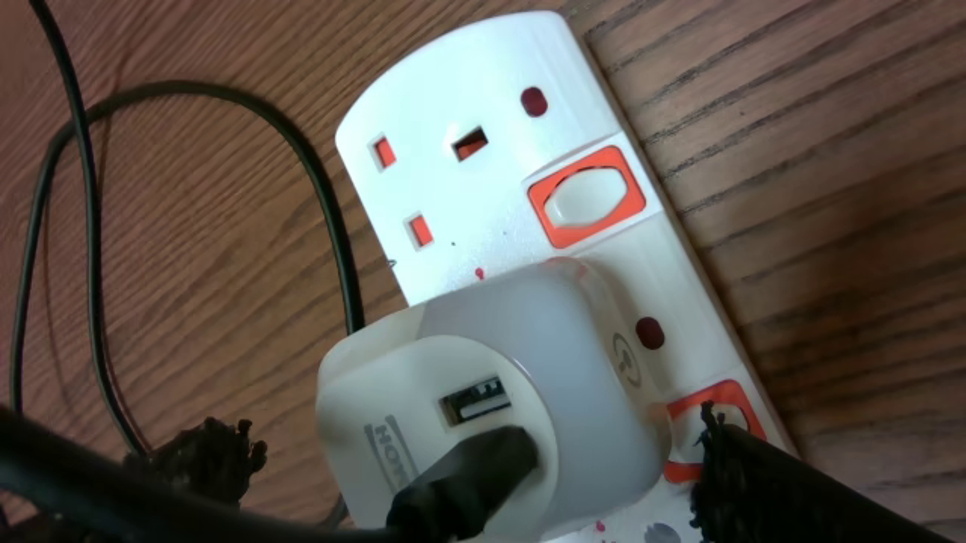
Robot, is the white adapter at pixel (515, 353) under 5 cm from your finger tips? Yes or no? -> Yes.
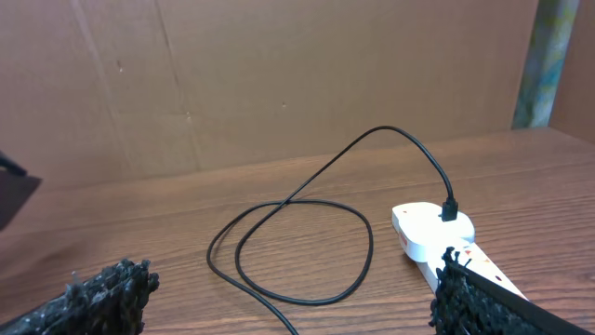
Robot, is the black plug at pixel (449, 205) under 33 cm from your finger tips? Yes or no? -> Yes.
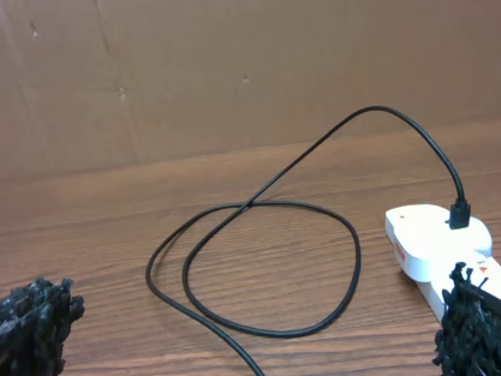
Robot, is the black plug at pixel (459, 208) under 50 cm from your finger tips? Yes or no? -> Yes.
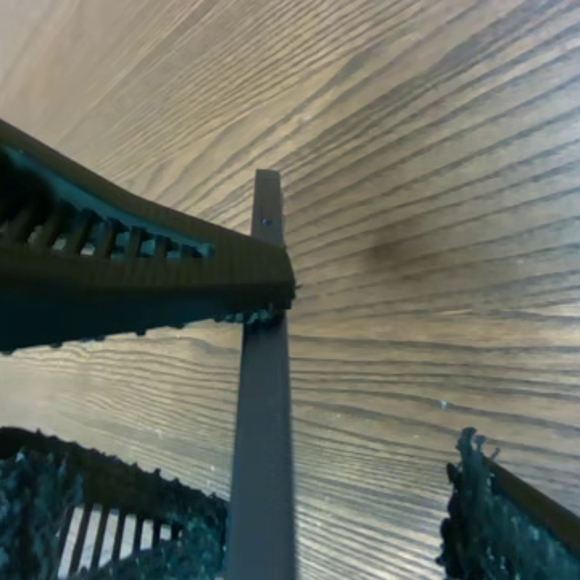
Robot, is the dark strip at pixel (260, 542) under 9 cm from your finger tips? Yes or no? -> Yes.
